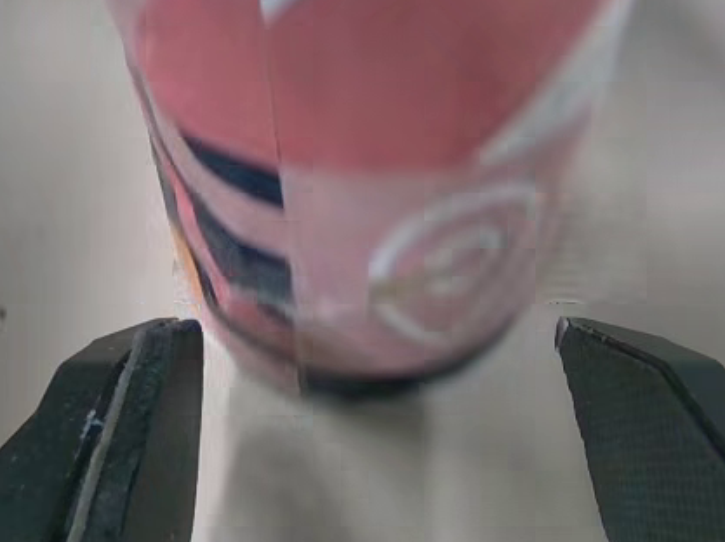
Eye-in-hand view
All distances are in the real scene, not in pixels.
distance from the spot at pixel (522, 270) to the spot at pixel (654, 528) is roughly 43 mm
Comparing the spot at pixel (654, 528) with the spot at pixel (685, 235), the nearer to the camera is the spot at pixel (654, 528).
Between the spot at pixel (565, 278) and the spot at pixel (595, 511), the one that comes first in depth is the spot at pixel (595, 511).
Seen from the camera, the spot at pixel (491, 436) lies at a depth of 105 mm.
The spot at pixel (49, 452) and the spot at pixel (522, 270) differ in depth, and the closer of them is the spot at pixel (49, 452).
From the spot at pixel (491, 436) to the spot at pixel (685, 235) it is 56 mm.
